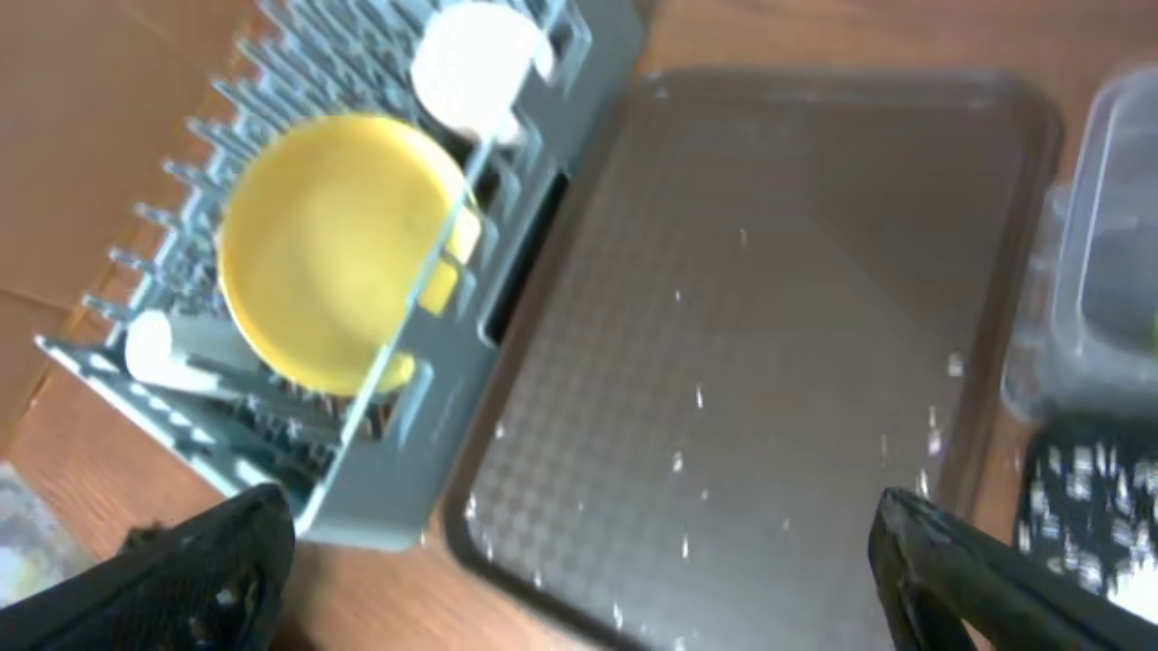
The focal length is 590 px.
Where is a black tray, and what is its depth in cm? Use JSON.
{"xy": [782, 259], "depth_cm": 38.2}
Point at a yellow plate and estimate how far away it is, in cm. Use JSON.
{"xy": [348, 192], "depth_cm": 39.0}
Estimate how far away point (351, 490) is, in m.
0.37
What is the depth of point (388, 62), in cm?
63.6
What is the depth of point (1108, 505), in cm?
27.2
